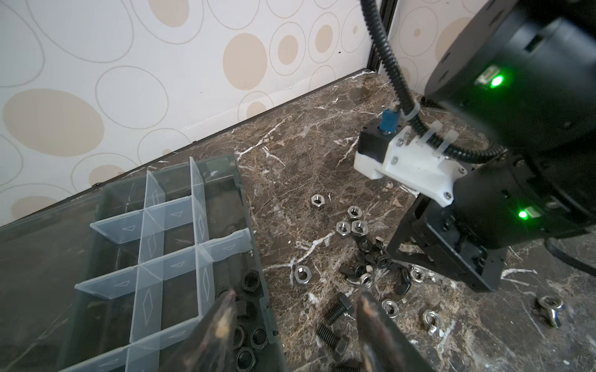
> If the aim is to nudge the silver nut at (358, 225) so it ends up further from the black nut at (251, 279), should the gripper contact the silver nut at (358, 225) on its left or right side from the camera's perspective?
Left
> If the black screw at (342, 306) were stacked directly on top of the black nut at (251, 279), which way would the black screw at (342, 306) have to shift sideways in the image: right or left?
Left
